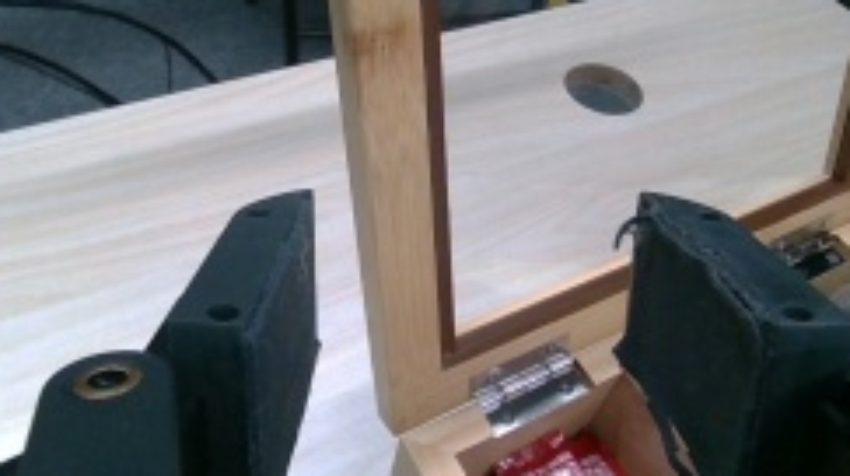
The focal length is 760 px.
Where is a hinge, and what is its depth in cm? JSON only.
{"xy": [533, 383], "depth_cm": 24.3}
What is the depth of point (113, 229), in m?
0.358
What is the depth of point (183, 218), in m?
0.367
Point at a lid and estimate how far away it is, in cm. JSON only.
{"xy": [729, 50], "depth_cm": 25.2}
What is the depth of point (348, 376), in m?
0.321
